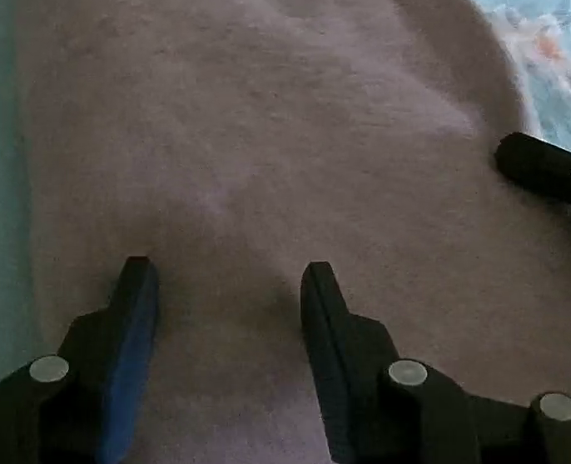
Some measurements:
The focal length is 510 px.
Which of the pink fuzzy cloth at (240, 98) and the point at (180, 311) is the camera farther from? the pink fuzzy cloth at (240, 98)
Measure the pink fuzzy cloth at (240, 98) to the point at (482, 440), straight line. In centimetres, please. 11.4 cm
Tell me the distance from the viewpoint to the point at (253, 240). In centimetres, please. 12.8 cm
